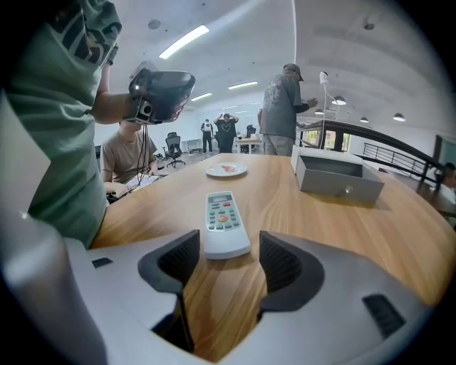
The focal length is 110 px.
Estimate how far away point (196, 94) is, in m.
4.952
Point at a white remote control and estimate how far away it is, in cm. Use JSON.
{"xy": [230, 244], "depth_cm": 12.3}
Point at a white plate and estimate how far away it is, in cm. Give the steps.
Pixel: (224, 169)
Endpoints: (206, 169), (246, 169)
Size in the image = 246 - 206 = 40 px
Real size ≈ 14.7 cm
Depth = focal length × real size / size in the image = 110 × 14.7 / 40 = 40.4 cm
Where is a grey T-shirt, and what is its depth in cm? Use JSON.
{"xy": [282, 94], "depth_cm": 80.0}
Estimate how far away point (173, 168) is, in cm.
325.5
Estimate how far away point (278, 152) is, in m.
1.073
